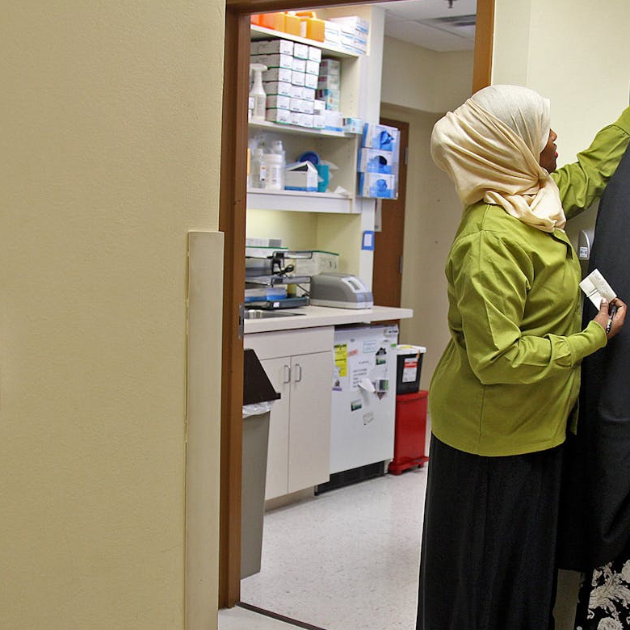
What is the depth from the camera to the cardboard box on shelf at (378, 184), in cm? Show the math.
Edges: (359, 186), (398, 185)
Physical span parallel to the image plane ≈ 20.4 cm
Span in the image = sqrt((398 - 359)^2 + (186 - 185)^2) = 39 px
Focal length ≈ 960 px
Distance = focal length * physical span / span in the image = 960 * 20.4 / 39 = 502.2 cm
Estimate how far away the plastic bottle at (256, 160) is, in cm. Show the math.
Edges: (257, 137), (256, 188)
Physical span parallel to the image plane ≈ 25.0 cm
Span in the image = sqrt((257 - 256)^2 + (188 - 137)^2) = 51 px
Distance = focal length * physical span / span in the image = 960 * 25.0 / 51 = 470.6 cm
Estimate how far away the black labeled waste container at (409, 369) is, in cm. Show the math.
Edges: (410, 344), (410, 393)
Physical span parallel to the image plane ≈ 25.9 cm
Span in the image = 393 - 344 = 49 px
Distance = focal length * physical span / span in the image = 960 * 25.9 / 49 = 507.4 cm
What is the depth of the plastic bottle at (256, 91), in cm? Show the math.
Edges: (258, 63), (257, 120)
Physical span parallel to the image plane ≈ 27.0 cm
Span in the image = sqrt((258 - 257)^2 + (120 - 63)^2) = 57 px
Distance = focal length * physical span / span in the image = 960 * 27.0 / 57 = 454.7 cm
